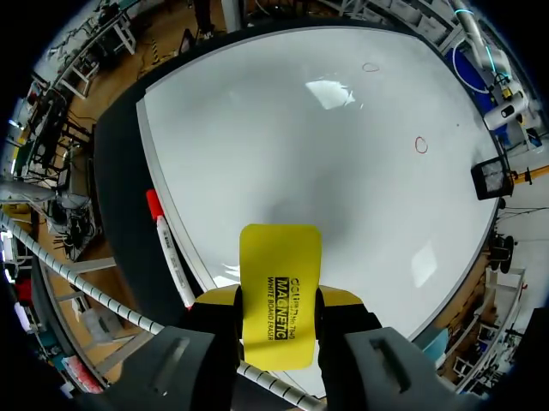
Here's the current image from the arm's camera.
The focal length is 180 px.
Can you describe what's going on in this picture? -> A gripper holds a yellow block-shaped item over a white board with small red loops drawn on it, in a cluttered workspace.
Distance of the marker at pixel [167, 248] from the lens? Measure in inches. Digits only. -> 6.8
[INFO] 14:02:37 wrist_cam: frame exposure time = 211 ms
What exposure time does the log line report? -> 211 ms
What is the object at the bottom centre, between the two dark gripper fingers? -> It is a yellow magnetic whiteboard eraser.
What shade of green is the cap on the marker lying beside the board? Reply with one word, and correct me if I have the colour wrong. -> Red
